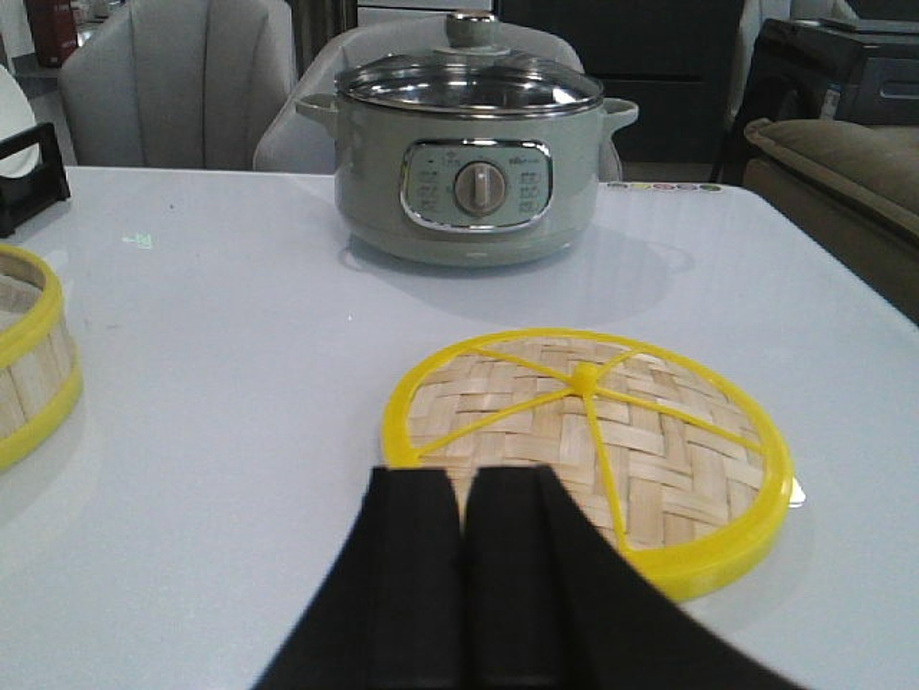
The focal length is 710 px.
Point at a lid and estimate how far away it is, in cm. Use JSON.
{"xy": [632, 433], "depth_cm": 35.8}
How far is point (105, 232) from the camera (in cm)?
67.0
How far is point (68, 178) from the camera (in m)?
0.805
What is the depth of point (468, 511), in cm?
10.2
